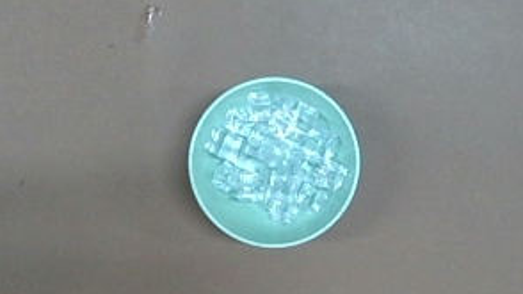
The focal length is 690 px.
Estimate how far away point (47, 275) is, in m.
0.607
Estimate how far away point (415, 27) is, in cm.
57.9
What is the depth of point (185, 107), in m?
0.589
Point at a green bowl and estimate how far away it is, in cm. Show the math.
Location: (244, 221)
Edges: (189, 162), (360, 162)
Span in pixels = 360 - 189 = 171 px
Actual span ≈ 13.8 cm
Distance = focal length · actual span / span in pixels = 690 · 13.8 / 171 = 55.7 cm
